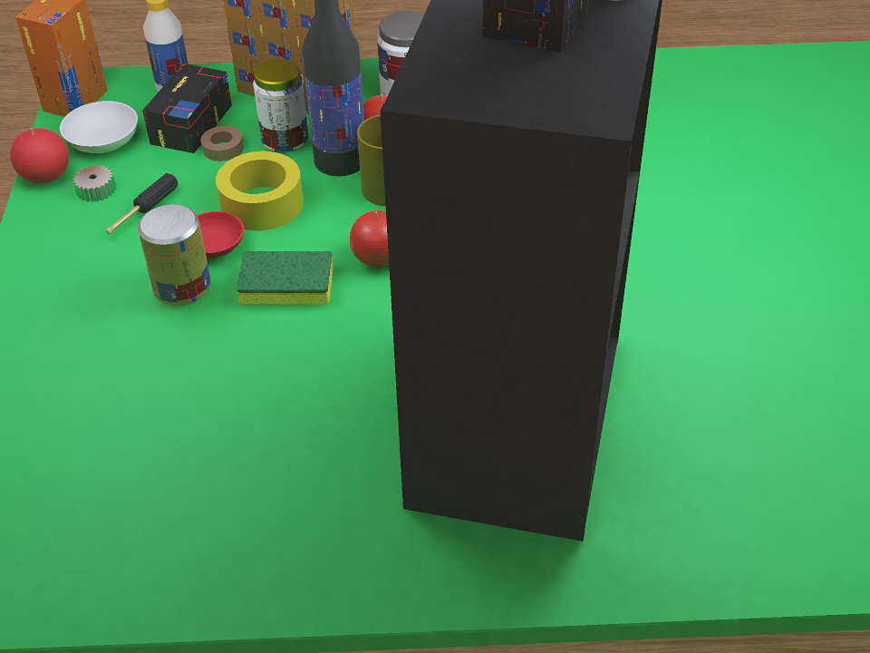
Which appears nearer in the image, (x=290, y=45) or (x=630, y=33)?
(x=630, y=33)

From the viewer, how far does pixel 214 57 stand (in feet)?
11.868

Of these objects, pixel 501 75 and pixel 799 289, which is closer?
pixel 501 75

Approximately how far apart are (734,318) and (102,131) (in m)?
0.952

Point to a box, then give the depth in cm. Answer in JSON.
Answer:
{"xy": [62, 54], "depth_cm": 173.9}

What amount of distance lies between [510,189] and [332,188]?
30.03 inches

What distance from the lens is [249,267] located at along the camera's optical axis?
153.6 cm

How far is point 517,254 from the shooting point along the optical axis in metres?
1.006

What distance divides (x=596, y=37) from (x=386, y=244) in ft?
1.881

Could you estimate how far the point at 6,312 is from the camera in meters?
1.523

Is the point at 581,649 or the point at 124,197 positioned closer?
the point at 124,197

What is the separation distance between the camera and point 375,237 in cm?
152.2

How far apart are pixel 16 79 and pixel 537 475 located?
2.837m

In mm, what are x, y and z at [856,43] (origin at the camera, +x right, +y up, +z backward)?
(674, 452, -1930)

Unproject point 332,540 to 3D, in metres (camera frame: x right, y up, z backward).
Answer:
(-0.108, -0.225, -1.270)

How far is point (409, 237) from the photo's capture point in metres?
1.020

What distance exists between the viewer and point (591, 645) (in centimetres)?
220.8

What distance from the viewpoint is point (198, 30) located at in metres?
3.727
